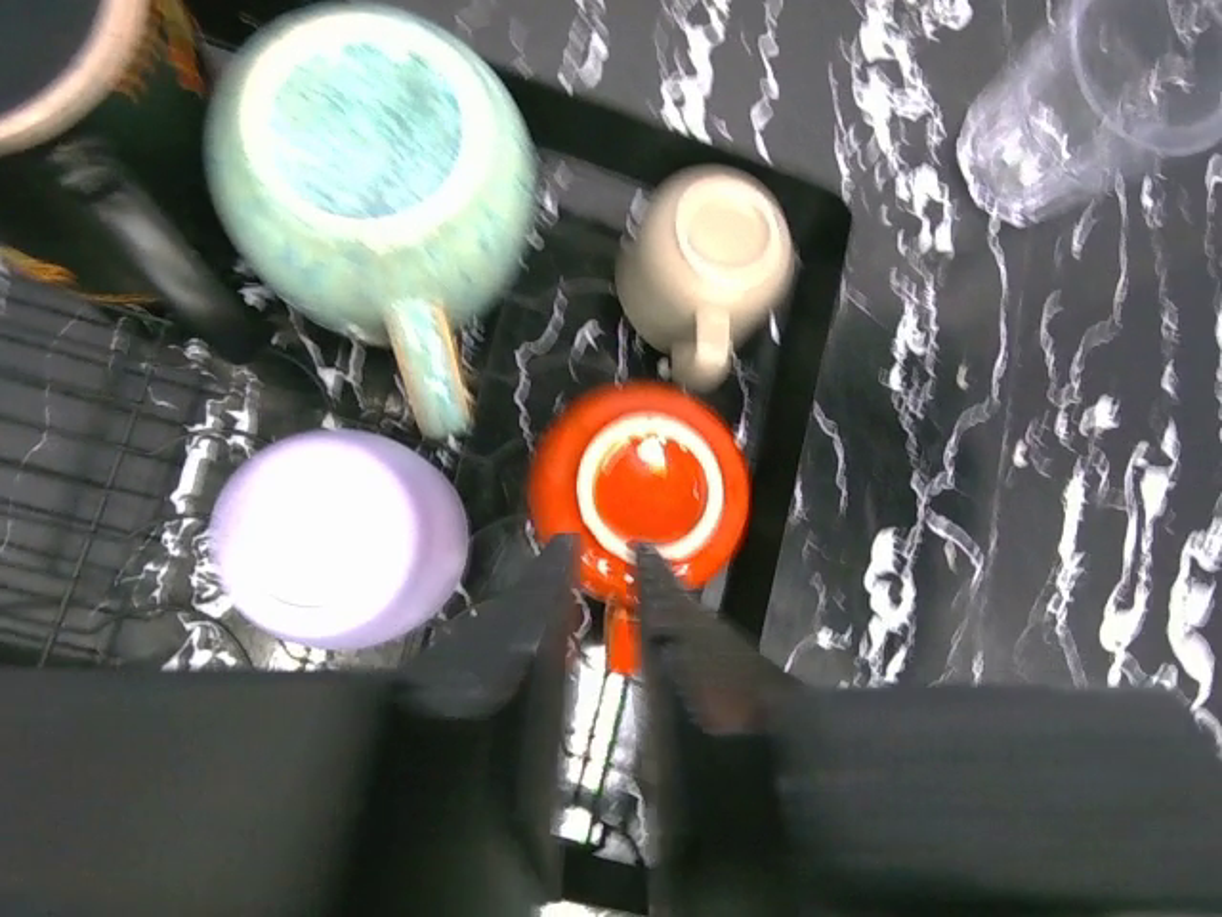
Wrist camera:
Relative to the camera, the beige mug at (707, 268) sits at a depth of 27.5 cm.
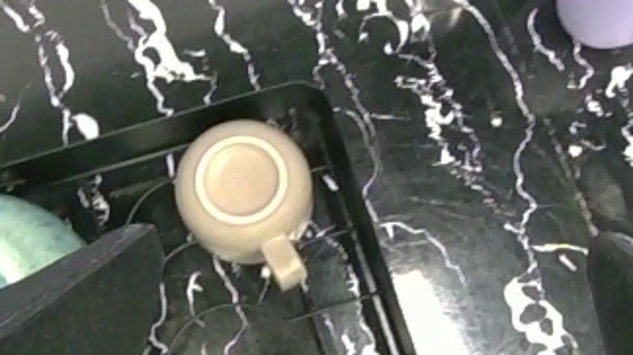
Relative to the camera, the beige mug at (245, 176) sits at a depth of 33.9 cm.
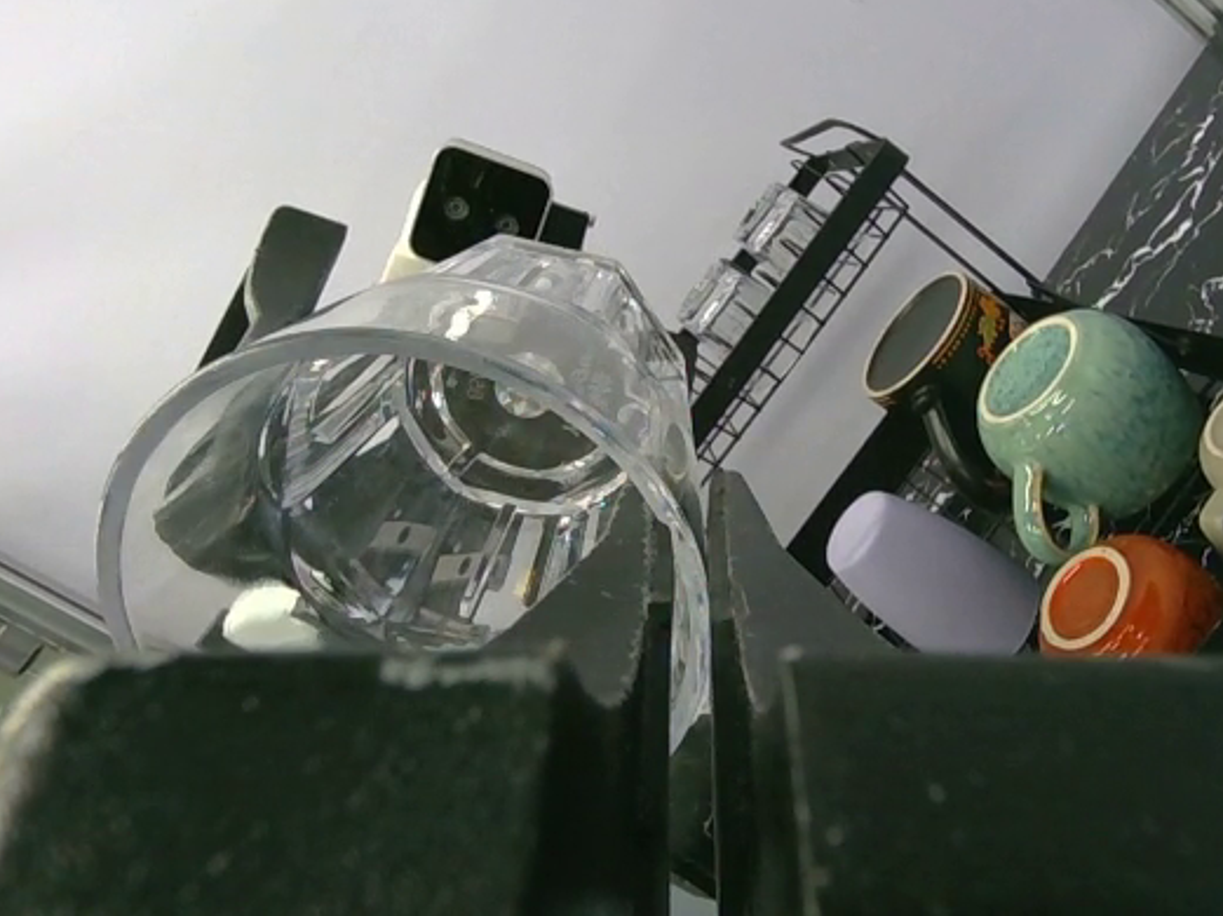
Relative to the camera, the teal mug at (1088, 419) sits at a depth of 46.1 cm.
